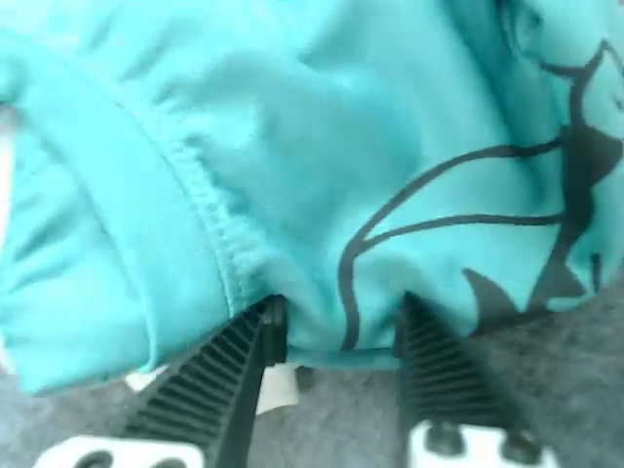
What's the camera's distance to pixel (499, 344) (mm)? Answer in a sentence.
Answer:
From where the picture was taken, pixel (499, 344) is about 148 mm away.
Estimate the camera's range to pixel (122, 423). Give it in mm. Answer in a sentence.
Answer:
The depth at pixel (122, 423) is 81 mm.
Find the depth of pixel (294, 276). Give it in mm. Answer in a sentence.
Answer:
From where the picture was taken, pixel (294, 276) is about 123 mm away.
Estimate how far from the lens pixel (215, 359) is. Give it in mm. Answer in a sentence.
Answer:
Measured from the camera, pixel (215, 359) is 99 mm away.
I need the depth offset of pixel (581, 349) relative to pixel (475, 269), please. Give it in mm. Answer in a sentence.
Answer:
Pixel (581, 349) sits deeper in the scene than pixel (475, 269), by 23 mm.
